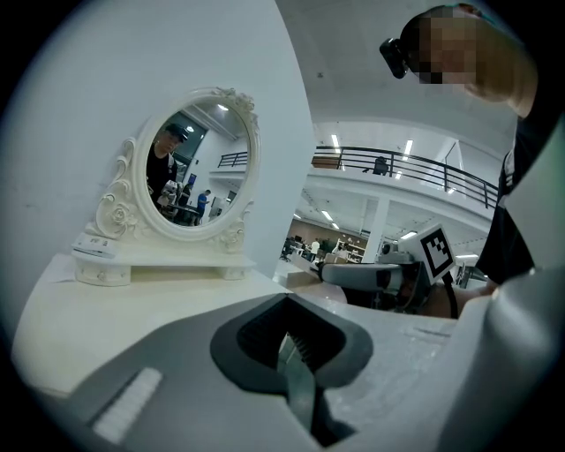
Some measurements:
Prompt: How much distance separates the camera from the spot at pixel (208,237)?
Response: 0.565 m.

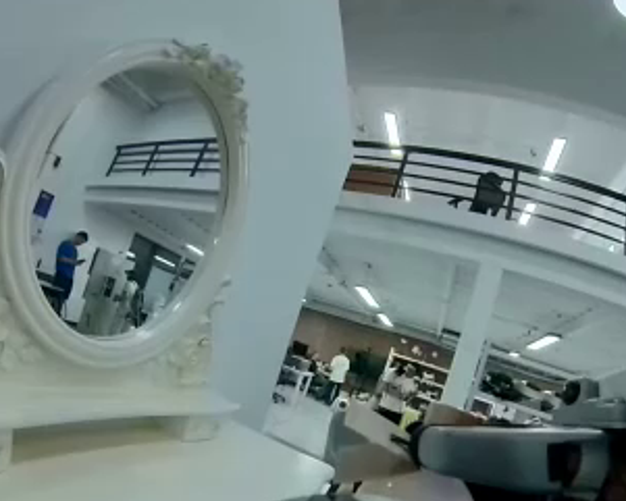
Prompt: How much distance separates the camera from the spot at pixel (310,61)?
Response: 1.048 m.

